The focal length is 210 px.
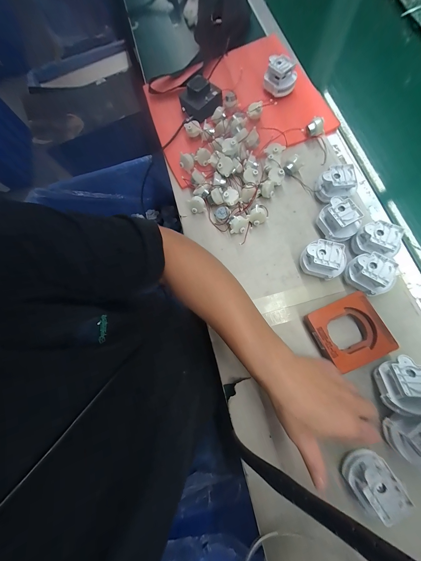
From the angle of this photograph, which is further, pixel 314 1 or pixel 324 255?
pixel 314 1

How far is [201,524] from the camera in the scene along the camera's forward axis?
0.65 m

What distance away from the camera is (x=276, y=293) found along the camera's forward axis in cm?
39.1

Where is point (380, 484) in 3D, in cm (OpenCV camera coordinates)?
(21.5, 25.8, 26.9)

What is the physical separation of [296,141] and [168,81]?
37.5 cm

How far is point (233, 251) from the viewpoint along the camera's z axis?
41.5 centimetres

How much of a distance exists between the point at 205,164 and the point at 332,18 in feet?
3.81

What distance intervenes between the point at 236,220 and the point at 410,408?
0.38 meters

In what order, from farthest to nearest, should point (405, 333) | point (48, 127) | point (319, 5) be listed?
point (319, 5), point (48, 127), point (405, 333)

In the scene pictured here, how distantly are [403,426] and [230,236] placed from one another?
394 mm

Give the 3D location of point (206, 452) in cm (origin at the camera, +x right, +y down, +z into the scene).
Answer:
(-0.8, 34.6, 42.6)

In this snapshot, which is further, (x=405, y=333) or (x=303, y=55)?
(x=303, y=55)

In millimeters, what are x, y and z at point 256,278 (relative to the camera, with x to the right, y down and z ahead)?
(86, -3, 401)

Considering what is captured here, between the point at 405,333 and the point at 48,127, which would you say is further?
the point at 48,127

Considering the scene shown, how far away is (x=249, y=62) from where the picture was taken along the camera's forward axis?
0.53 meters

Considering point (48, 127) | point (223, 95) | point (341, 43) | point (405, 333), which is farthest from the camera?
point (341, 43)

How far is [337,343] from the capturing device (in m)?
0.36

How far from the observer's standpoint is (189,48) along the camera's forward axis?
78.7 cm

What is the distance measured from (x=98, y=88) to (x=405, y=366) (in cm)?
149.6

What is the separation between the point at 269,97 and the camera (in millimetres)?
488

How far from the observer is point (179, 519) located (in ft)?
2.20

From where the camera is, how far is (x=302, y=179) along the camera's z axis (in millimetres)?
447

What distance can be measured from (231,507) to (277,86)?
1.16 m
